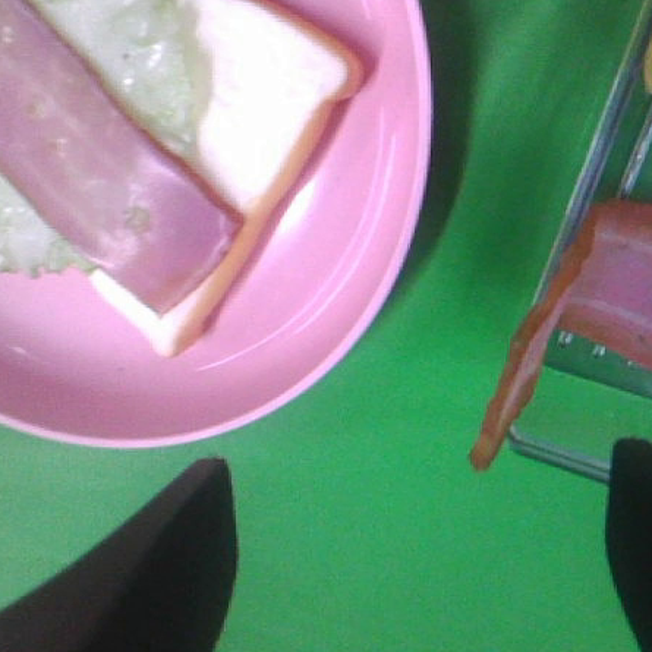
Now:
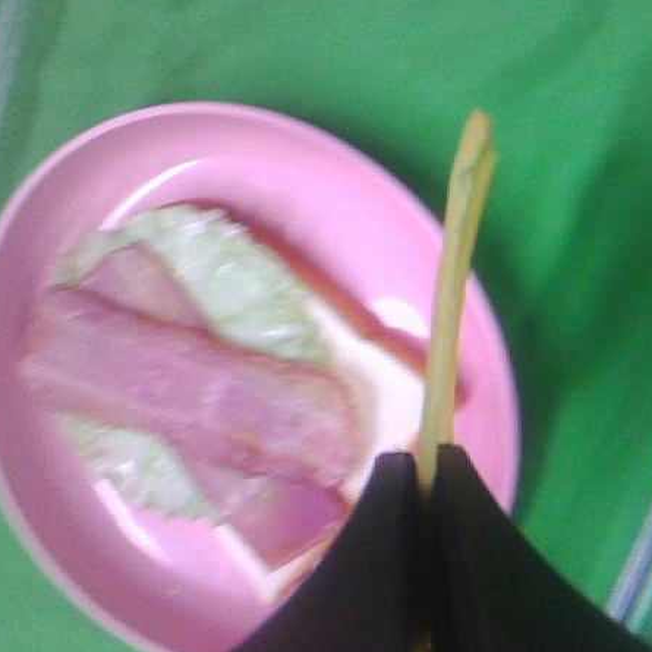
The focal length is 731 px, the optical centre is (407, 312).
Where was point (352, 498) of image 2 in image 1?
[242, 206]
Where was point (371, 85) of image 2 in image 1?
out of view
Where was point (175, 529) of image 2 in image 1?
[53, 299]
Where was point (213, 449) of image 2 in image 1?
[60, 179]
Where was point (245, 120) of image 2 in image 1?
out of view
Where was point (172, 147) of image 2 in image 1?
out of view
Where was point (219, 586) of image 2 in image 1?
[117, 351]
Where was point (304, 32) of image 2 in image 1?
out of view
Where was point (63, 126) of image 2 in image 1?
out of view
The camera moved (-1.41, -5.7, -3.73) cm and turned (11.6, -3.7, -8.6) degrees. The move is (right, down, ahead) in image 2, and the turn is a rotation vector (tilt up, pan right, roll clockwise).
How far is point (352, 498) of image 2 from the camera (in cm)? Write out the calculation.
Same point in image 1: (242, 206)
Lens distortion: small
Without the rotation = (242, 206) rotated by (-11.6, 3.7, 8.6) degrees = (299, 335)
Shift in y = 335 - 498 = -163 px
Pixels from centre = 335 - 312 = 23 px
Depth = (focal length · move down - pixels from centre · move ahead) / shift = (731 · (-5.7) - 23 · (-3.73)) / (-163) = (-4166.7 - (-85.79)) / (-163) = -4080.91 / (-163) = 25.0 cm
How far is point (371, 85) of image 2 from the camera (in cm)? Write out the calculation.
Same point in image 1: out of view, so can't triangulate
Estimated depth ≈ 26.6 cm
